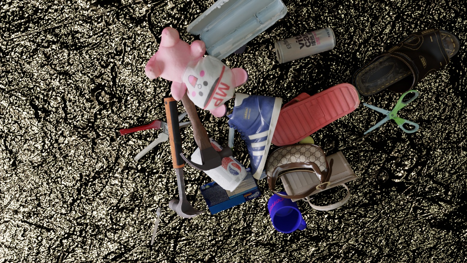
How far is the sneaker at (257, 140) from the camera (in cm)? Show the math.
Edge pixels: (275, 97), (256, 179)
Actual size across the view ~ 21.0 cm
Size in pixels = sqrt((275 - 256)**2 + (179 - 97)**2) = 84 px
Focal length ~ 330 px
Distance from the camera = focal length * actual size / size in pixels = 330 * 21.0 / 84 = 82.5 cm
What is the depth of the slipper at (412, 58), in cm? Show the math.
Edge pixels: (361, 95), (452, 34)
Actual size across the view ~ 26.6 cm
Size in pixels = sqrt((452 - 361)**2 + (95 - 34)**2) = 110 px
Distance from the camera = focal length * actual size / size in pixels = 330 * 26.6 / 110 = 79.8 cm
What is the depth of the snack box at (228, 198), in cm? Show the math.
Edge pixels: (204, 199), (255, 180)
Actual size across the view ~ 15.1 cm
Size in pixels = sqrt((255 - 204)**2 + (199 - 180)**2) = 54 px
Distance from the camera = focal length * actual size / size in pixels = 330 * 15.1 / 54 = 92.3 cm
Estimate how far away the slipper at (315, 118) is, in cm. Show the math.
Edge pixels: (271, 142), (358, 93)
Actual size across the view ~ 25.2 cm
Size in pixels = sqrt((358 - 271)**2 + (142 - 93)**2) = 100 px
Distance from the camera = focal length * actual size / size in pixels = 330 * 25.2 / 100 = 83.2 cm
